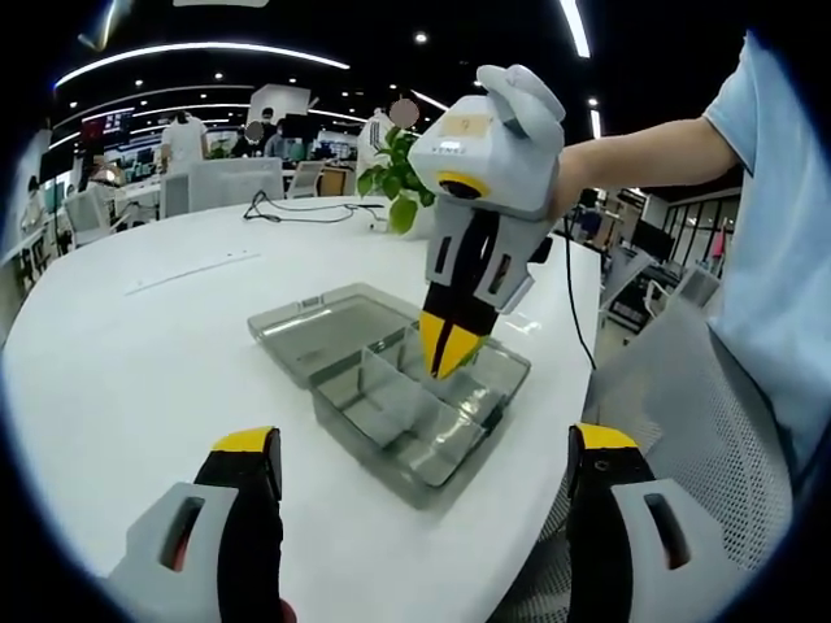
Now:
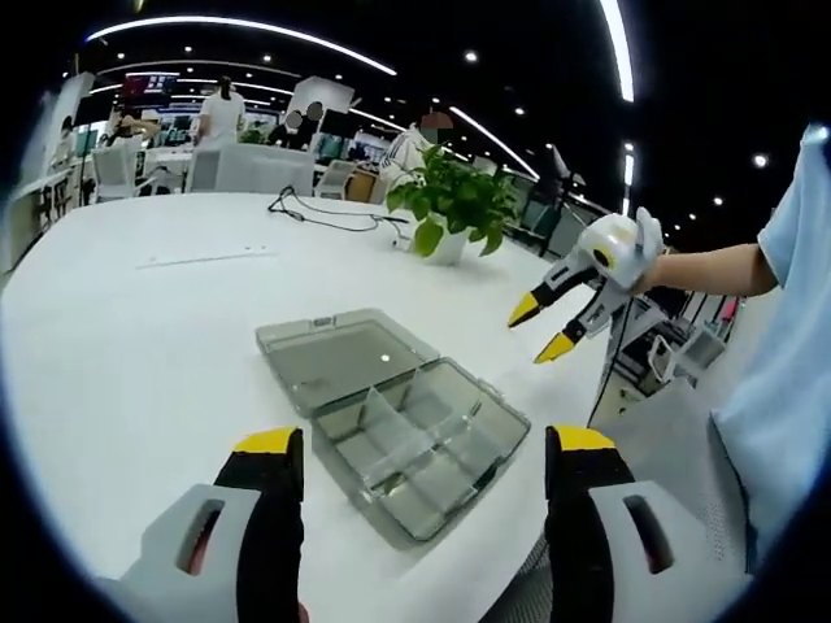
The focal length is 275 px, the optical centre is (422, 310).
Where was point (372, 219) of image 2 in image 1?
[346, 209]
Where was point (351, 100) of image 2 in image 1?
[308, 101]
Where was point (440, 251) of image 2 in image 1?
[417, 225]
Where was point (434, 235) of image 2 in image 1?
[409, 211]
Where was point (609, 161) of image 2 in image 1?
[579, 120]
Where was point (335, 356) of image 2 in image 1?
[327, 329]
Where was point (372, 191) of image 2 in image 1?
[344, 185]
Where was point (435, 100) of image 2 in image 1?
[393, 87]
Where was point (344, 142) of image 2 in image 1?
[308, 143]
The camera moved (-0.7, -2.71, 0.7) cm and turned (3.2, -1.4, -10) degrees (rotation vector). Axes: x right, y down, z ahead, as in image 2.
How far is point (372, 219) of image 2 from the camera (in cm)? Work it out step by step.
In image 1: (346, 209)
Lens distortion: small
With the camera's turn undone = (346, 209) rotated by (-3.2, 1.4, 10) degrees = (371, 216)
Disparity in y = 216 - 219 = -3 px, too small to triangulate
Estimated depth ≈ 94.3 cm
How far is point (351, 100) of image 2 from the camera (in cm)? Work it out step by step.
In image 1: (308, 101)
Lens distortion: too large to triangulate
Estimated depth ≈ 407.9 cm
